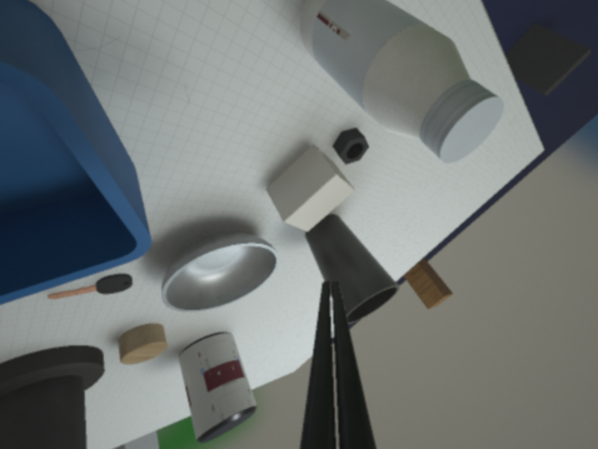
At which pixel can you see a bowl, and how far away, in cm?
(218, 272), 30.5 cm

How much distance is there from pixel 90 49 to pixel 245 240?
0.483 ft

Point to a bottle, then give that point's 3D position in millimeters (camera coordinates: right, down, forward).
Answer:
(398, 69), at (40, -61, 107)

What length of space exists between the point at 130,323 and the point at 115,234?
18.7 cm

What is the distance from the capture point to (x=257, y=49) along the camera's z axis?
160 millimetres

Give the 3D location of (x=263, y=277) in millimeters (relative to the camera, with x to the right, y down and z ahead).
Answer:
(-33, 53, 308)

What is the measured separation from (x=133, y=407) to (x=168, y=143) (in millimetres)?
497

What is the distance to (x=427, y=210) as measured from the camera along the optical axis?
1.436 ft

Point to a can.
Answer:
(215, 385)

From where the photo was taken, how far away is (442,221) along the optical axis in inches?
20.13

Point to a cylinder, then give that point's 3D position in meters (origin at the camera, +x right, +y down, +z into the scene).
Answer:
(141, 343), at (-0.151, 0.116, 0.316)

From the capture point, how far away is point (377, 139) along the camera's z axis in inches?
10.12

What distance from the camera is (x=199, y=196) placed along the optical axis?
225mm

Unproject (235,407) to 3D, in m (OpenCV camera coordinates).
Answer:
(-0.071, 0.219, 0.371)

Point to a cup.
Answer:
[350, 268]

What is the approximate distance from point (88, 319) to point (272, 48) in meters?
0.273

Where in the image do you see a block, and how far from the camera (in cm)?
(309, 189), 22.0 cm

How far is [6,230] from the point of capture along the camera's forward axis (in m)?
0.170

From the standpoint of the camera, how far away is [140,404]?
20.18 inches

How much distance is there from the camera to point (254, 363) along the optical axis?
64.5 centimetres
